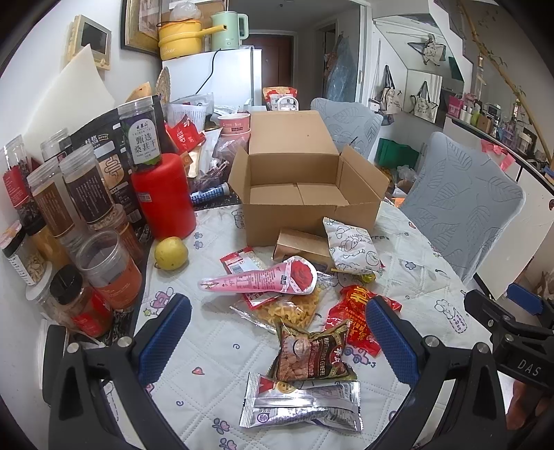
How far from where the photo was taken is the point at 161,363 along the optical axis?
0.219 feet

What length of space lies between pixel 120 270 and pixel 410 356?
313 millimetres

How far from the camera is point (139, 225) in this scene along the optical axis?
0.409 m

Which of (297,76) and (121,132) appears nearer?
(121,132)

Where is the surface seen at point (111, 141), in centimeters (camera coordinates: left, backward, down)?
(32.2, -29.2, -18.2)

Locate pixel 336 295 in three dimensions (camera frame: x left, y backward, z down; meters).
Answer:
(-0.089, -0.295, 0.090)

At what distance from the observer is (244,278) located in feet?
0.895

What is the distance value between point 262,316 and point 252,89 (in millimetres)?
1077

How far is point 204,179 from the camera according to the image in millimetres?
478

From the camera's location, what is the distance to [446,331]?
0.717 feet

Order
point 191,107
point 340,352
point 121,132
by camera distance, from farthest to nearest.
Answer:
point 191,107 > point 121,132 > point 340,352

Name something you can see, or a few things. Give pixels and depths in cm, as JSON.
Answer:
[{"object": "white puffed bag", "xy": [353, 247], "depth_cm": 28.4}, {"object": "cardboard box", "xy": [305, 186], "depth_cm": 52.7}]

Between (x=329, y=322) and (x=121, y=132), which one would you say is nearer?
(x=329, y=322)

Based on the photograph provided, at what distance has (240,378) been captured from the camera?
20.5 cm

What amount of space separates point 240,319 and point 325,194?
1.183 ft

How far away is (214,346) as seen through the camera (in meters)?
0.235

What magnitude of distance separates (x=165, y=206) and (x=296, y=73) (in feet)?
12.454

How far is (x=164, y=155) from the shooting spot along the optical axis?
330mm
